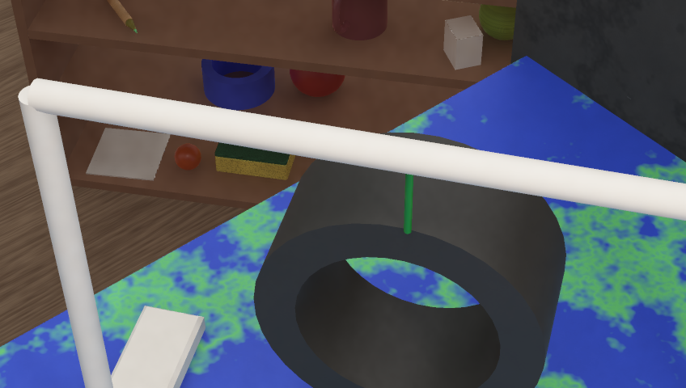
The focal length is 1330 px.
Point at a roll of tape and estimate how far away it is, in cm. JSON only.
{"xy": [387, 330], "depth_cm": 52.8}
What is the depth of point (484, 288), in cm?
45.1
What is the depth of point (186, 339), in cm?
62.1
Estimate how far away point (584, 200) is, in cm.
40.6
